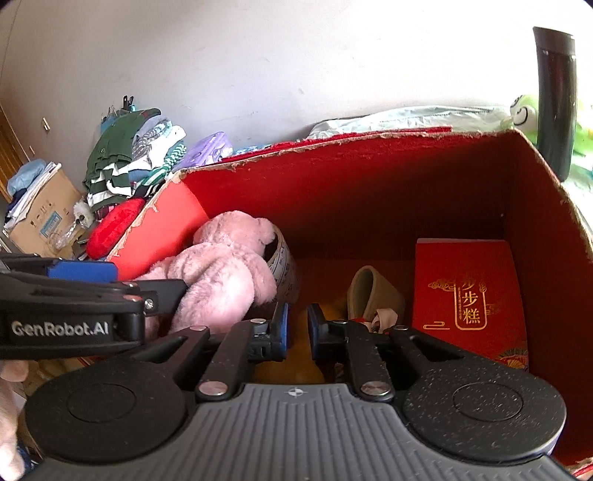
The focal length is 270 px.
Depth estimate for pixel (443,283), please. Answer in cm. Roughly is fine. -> 17 cm
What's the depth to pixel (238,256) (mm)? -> 192 mm
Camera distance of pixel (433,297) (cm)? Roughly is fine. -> 17 cm
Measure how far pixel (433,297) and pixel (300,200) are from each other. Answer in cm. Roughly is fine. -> 13 cm
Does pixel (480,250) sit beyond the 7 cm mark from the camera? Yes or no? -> yes
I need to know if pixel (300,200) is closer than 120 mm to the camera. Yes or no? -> no
